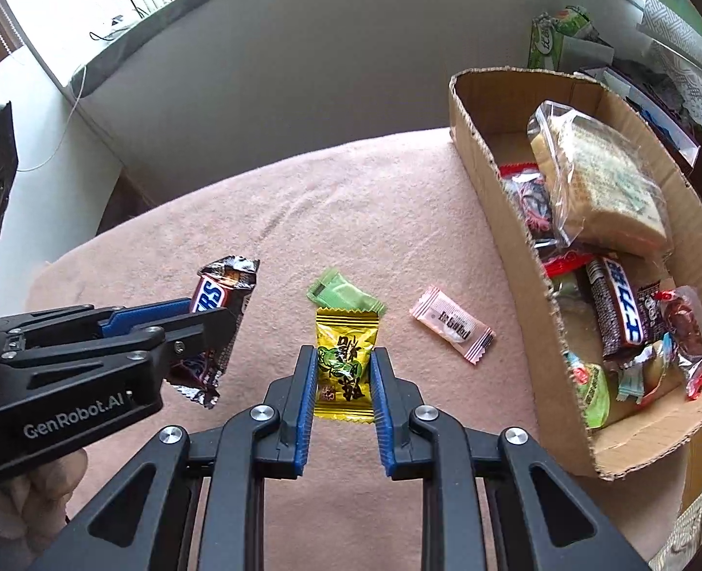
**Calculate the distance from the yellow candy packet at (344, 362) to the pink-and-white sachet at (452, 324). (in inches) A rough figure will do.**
3

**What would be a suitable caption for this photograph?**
Robotic grippers handle wrapped snacks on a pink cloth surface beside an open cardboard box.

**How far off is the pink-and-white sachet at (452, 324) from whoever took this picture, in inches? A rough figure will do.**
6

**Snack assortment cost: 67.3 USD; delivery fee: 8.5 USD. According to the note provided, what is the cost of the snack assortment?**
The snack assortment costs 67.3 USD.

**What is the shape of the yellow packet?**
Roughly rectangular

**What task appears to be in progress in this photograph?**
Picking up wrapped snacks

